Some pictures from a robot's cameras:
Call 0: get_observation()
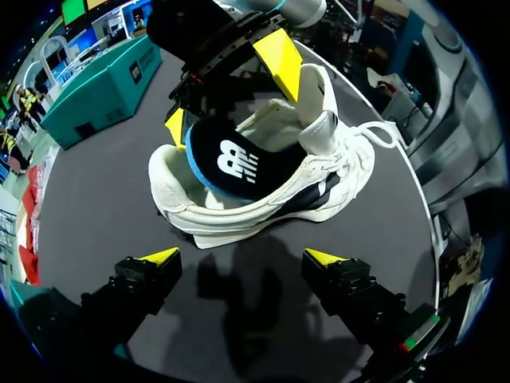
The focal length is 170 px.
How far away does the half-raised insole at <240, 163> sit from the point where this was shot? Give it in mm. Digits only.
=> 125
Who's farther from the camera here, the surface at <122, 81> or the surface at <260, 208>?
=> surface at <122, 81>
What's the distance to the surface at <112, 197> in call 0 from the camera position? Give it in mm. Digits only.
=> 212
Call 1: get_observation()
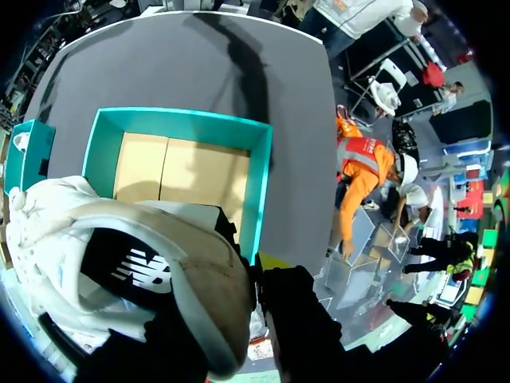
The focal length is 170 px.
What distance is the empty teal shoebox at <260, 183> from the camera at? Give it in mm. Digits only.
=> 302
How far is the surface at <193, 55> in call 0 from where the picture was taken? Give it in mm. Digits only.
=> 114
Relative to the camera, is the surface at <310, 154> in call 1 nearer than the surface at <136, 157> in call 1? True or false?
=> false
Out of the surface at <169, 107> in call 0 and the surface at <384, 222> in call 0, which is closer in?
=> surface at <384, 222> in call 0
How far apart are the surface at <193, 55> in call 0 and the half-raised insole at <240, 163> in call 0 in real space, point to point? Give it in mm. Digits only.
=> 116
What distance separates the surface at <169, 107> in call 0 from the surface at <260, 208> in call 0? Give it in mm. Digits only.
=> 310
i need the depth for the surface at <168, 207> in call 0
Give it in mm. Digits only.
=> 113
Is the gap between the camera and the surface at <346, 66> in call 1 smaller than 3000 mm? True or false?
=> true
